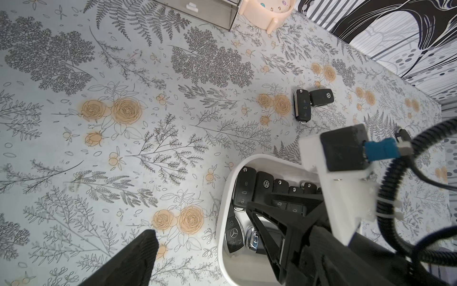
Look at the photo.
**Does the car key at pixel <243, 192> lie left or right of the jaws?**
The answer is right.

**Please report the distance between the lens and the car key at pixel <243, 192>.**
It's 0.262 metres away.

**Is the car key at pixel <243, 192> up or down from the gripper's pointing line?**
Shift down.

